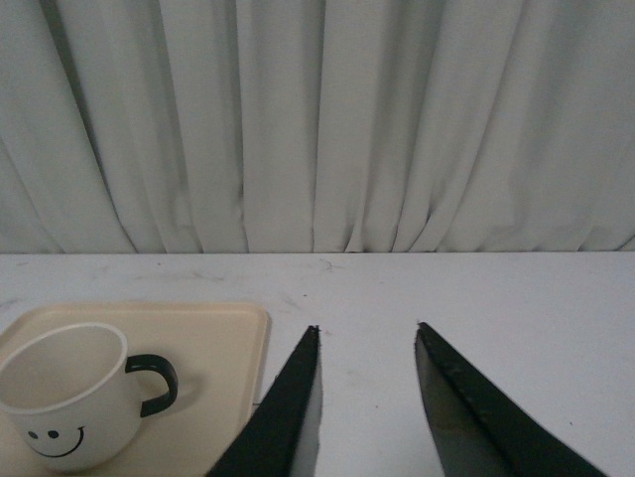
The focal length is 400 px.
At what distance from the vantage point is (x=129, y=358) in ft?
1.02

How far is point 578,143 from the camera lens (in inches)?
19.80

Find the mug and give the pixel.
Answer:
[66, 395]

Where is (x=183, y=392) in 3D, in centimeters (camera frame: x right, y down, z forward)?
(-13.4, 14.8, 39.0)

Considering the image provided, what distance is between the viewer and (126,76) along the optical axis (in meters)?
0.43

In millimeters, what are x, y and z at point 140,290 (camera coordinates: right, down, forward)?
(-241, 64, 534)

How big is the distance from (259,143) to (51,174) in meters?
0.28

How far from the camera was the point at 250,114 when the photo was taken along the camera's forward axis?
0.47 meters

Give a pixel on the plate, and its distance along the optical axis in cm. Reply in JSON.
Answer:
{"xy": [219, 343], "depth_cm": 45.1}

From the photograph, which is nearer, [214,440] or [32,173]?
[214,440]

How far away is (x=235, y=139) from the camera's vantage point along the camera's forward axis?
0.49 m

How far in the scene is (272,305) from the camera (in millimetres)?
511

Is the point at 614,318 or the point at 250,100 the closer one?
the point at 250,100

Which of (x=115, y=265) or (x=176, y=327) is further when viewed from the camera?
(x=115, y=265)

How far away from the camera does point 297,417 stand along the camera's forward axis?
68 mm

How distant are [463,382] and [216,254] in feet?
1.85

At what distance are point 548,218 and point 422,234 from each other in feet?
0.60

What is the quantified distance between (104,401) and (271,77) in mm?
361

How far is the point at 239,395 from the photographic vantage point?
389mm
